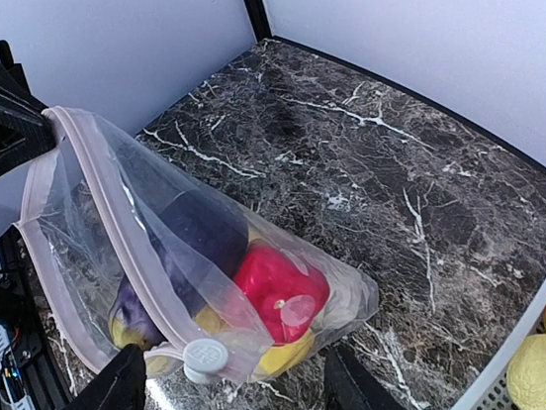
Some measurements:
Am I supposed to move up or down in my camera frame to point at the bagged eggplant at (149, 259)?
Move up in the image.
